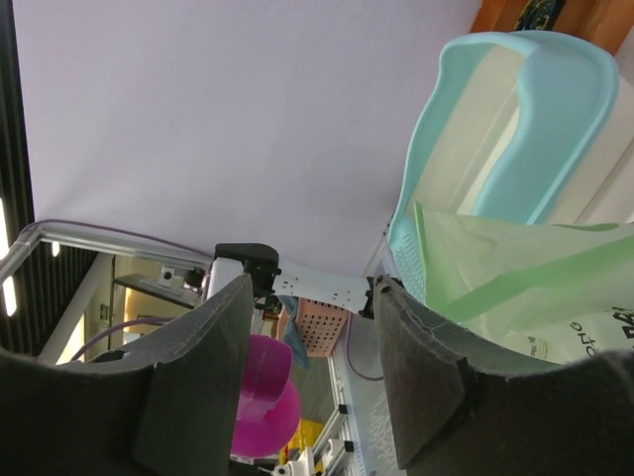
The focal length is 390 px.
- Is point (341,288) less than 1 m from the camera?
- yes
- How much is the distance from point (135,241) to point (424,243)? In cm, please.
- 94.9 cm
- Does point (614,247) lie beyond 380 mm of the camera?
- no
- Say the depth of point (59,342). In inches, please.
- 165.5 in
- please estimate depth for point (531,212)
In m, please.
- 0.490 m
